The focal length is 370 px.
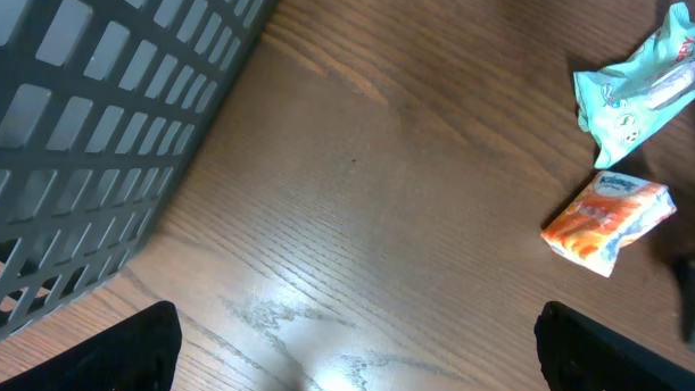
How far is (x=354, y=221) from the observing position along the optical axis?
1.054 ft

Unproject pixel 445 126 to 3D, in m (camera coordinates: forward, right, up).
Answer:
(0.312, 0.083, 0.058)

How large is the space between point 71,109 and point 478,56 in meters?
0.284

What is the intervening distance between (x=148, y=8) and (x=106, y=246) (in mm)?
165

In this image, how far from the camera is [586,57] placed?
299mm

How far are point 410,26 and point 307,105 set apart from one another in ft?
0.360

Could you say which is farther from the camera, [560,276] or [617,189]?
[560,276]

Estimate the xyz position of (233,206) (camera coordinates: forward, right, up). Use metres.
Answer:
(0.330, -0.101, -0.010)

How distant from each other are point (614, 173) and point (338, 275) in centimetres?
23.8

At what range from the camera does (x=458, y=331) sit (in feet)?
1.038

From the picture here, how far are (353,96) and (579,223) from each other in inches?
8.16

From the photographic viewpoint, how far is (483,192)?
31.1 cm

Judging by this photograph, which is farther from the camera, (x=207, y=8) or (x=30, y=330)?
(x=30, y=330)

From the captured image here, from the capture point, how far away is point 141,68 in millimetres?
186

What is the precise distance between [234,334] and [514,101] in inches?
12.51

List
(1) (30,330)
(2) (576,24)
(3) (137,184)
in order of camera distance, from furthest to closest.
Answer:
(1) (30,330) > (2) (576,24) > (3) (137,184)

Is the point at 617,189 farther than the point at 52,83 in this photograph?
Yes

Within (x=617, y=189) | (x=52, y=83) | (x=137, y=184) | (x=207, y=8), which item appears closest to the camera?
(x=52, y=83)

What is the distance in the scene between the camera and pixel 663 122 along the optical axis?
0.881 ft

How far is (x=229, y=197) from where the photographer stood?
33.0 centimetres

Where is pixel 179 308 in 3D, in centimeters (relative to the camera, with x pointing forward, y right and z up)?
(33.8, -15.3, -10.3)

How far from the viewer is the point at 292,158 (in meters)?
0.324

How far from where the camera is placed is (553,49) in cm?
30.1
